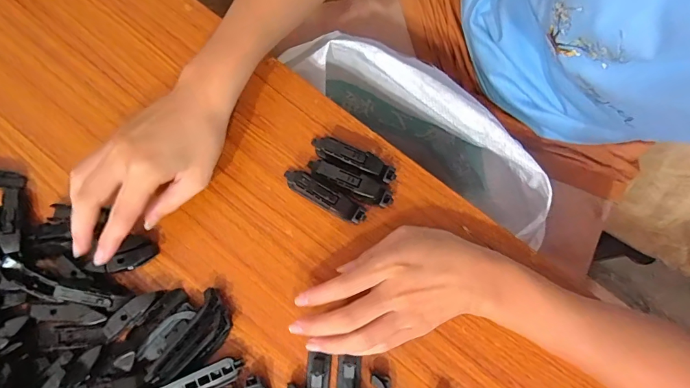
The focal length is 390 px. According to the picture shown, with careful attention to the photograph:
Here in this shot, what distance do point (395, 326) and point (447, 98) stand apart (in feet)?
0.741

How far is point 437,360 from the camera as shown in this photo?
0.307 m

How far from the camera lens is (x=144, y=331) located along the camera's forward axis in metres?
0.305

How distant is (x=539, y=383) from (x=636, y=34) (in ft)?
0.849

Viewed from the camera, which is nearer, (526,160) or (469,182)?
(526,160)

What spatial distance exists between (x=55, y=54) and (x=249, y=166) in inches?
8.48

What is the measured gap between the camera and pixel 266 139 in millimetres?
343

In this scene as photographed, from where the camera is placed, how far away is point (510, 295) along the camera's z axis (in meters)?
0.285

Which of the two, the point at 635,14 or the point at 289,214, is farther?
the point at 289,214

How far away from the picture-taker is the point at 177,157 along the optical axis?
0.277 meters

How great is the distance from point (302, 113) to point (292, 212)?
0.089 metres

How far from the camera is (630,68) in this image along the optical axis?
0.897 ft

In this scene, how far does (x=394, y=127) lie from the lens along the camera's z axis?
0.582 metres

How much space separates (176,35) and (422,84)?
0.238 m

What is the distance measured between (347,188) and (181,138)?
0.419ft

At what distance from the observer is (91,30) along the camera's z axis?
0.364 metres

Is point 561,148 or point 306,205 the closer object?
point 306,205

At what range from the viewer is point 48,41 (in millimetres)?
364

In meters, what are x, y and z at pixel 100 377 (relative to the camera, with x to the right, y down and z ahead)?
(-0.179, 0.134, 0.284)

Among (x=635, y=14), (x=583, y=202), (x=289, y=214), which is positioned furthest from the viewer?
(x=583, y=202)

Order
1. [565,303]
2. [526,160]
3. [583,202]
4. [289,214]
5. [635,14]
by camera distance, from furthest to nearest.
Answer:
[583,202], [526,160], [289,214], [565,303], [635,14]

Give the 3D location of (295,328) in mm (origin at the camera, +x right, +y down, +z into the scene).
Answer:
(-36, 98, 284)

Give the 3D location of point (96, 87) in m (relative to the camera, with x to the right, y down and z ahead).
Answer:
(-0.225, -0.097, 0.352)
